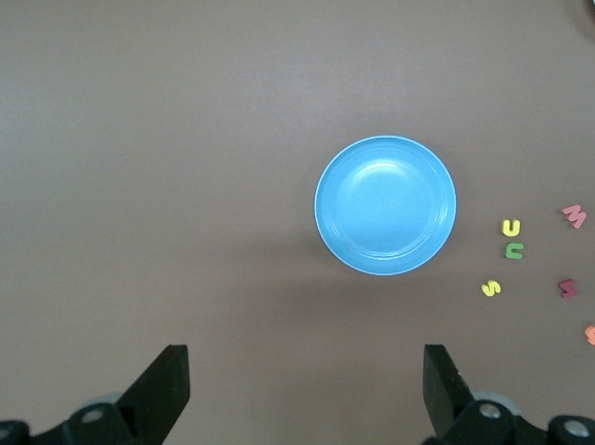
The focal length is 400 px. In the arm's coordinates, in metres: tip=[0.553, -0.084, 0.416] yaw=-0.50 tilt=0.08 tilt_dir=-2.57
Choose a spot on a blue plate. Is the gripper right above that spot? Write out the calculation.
Blue plate: at (385, 205)
Spot straight below the gripper: (336, 201)
Error right in the picture ≈ 0.070 m
Error up in the picture ≈ -0.007 m
Picture right, in the arm's axes = (cos(yaw), sin(yaw)) = (cos(-0.50), sin(-0.50)) = (0.878, -0.479)
Picture up, in the arm's axes = (-sin(yaw), cos(yaw)) = (0.479, 0.878)
Move = error right × picture right + error up × picture up = 0.070 × (0.878, -0.479) + (-0.007) × (0.479, 0.878) = (0.058, -0.040) m
New position = tip + move = (0.553, -0.084) + (0.058, -0.040) = (0.611, -0.124) m
Distance to move = √(0.058² + (-0.040)²) = 0.070 m
Lined up (within 0.02 m)? 0.070 ≥ 0.02, so no
